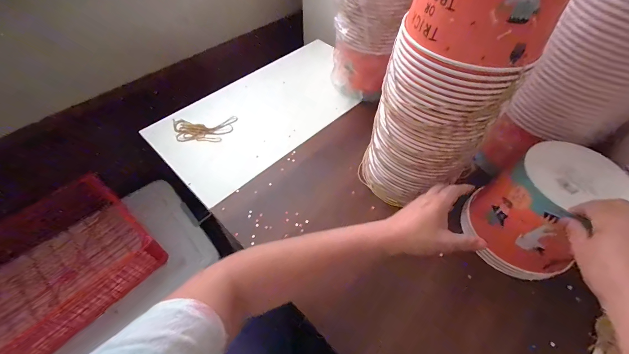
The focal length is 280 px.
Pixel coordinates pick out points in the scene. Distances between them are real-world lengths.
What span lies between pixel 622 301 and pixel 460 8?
1.004 ft

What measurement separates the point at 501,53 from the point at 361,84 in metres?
0.37

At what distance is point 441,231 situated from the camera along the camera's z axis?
35.2 centimetres

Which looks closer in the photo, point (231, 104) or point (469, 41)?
point (469, 41)

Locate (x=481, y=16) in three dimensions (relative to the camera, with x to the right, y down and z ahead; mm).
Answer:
(160, -153, 270)

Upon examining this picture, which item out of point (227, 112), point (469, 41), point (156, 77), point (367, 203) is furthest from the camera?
point (156, 77)

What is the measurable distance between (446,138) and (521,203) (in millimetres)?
136

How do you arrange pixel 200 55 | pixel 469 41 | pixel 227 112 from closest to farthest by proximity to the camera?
pixel 469 41
pixel 227 112
pixel 200 55

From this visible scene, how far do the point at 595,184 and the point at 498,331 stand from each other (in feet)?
0.79

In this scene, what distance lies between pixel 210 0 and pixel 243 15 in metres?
0.15

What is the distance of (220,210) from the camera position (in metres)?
0.51

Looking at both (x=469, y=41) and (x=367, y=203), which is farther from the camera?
(x=367, y=203)

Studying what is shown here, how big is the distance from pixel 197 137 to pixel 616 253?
0.67 m

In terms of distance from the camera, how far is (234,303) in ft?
1.04

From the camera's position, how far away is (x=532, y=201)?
1.210 ft

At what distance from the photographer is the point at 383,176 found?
504mm

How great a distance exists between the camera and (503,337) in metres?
0.40

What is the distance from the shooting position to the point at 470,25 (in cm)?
27.8

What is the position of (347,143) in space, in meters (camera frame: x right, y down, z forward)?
(0.074, -0.073, 0.625)

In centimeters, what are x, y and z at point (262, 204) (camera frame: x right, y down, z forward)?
(-9.7, 5.1, 52.1)

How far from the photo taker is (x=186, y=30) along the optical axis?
2.986 ft

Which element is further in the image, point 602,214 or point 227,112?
point 227,112

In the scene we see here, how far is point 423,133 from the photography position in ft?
1.26
